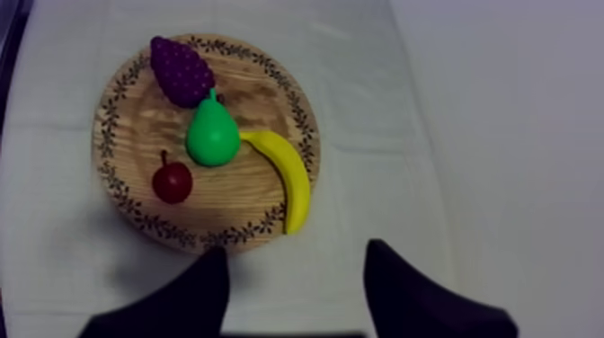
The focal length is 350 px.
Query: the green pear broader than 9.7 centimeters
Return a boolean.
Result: False
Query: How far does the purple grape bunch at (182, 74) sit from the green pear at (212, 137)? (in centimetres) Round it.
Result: 9
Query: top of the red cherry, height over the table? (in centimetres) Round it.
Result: 4
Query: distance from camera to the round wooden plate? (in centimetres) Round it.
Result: 43
